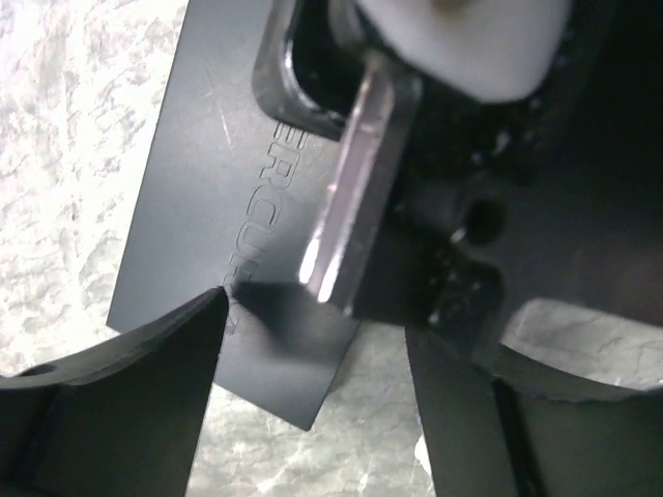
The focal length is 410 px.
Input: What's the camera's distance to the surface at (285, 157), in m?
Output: About 0.142 metres from the camera.
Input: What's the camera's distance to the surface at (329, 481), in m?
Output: About 0.198 metres from the camera.
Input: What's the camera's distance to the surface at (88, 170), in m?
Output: About 0.190 metres from the camera.
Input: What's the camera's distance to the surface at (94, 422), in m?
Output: About 0.066 metres from the camera.
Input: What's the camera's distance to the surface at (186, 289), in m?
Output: About 0.163 metres from the camera.
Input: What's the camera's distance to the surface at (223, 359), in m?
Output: About 0.167 metres from the camera.
